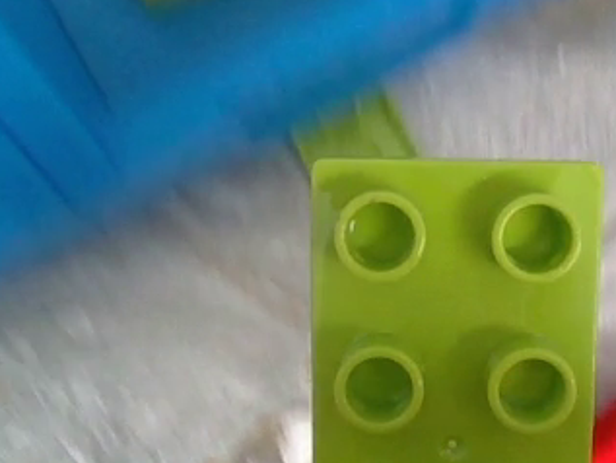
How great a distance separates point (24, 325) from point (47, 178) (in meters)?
0.07

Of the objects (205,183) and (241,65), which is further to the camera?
(205,183)

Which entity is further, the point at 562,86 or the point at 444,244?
the point at 562,86

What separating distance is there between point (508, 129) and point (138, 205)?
116 mm

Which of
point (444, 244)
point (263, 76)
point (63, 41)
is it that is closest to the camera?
point (444, 244)

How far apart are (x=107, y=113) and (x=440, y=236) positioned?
0.424 ft

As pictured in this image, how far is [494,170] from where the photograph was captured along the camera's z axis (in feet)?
0.25

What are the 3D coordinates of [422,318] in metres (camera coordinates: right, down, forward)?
(0.012, 0.009, 0.079)

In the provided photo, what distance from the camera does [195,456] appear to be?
0.744 feet

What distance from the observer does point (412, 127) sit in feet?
0.79

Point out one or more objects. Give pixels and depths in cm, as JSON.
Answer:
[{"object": "yellow-green lego", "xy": [455, 434], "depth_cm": 8.0}]

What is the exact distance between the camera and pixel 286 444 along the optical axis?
0.23m

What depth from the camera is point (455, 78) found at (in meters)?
0.24

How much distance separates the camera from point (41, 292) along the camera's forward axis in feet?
0.77

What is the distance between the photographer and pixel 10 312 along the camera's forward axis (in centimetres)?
23.5

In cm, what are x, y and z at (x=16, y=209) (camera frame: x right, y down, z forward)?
(-6.2, -0.5, 17.8)

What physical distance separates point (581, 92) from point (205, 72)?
0.13 metres

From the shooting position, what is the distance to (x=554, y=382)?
0.254 feet
